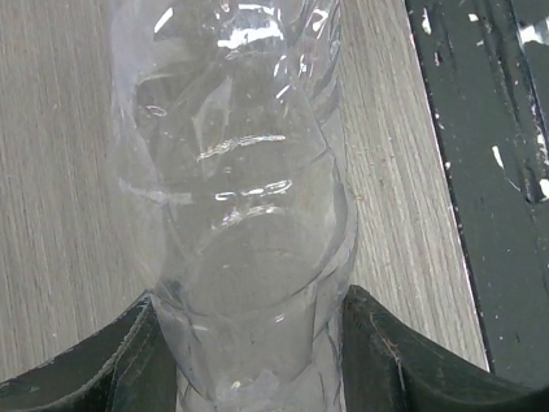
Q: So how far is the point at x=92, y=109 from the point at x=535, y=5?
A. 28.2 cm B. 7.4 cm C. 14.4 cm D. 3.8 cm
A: A. 28.2 cm
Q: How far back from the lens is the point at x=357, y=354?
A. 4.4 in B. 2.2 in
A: A. 4.4 in
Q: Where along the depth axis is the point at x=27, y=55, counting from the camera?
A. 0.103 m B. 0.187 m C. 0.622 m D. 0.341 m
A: D. 0.341 m
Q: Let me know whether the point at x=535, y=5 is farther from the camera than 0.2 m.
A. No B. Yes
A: B. Yes
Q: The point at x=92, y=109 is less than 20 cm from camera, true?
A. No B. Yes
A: A. No
